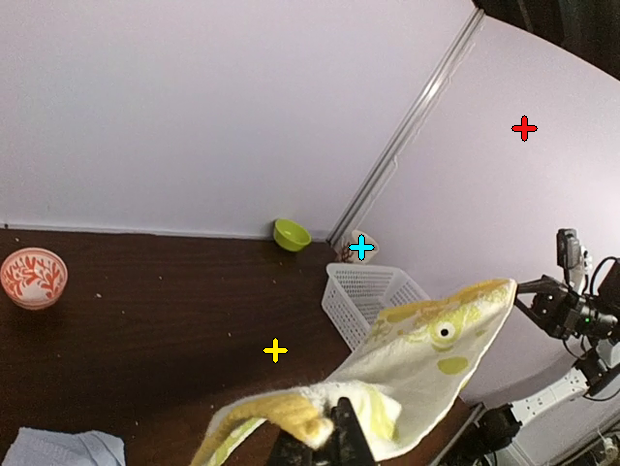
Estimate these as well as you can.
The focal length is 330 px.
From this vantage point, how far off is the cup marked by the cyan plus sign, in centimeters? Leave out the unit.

86.7

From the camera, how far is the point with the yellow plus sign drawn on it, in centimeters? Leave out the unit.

60.3

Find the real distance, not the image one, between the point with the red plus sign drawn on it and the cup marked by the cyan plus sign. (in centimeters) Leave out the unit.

56.2

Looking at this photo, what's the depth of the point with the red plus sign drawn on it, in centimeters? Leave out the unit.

71.9

